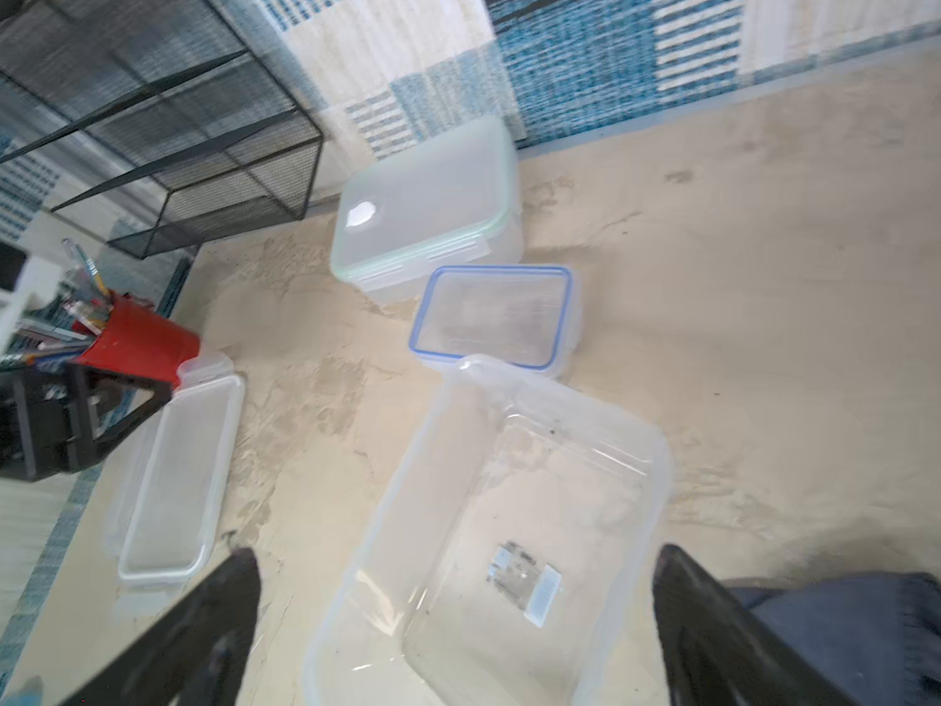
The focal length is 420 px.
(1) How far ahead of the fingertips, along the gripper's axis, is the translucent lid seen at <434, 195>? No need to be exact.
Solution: Approx. 0.36m.
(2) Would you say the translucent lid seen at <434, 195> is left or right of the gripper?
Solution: Left.
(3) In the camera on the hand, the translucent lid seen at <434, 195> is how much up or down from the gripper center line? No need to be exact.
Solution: Up by 0.02m.
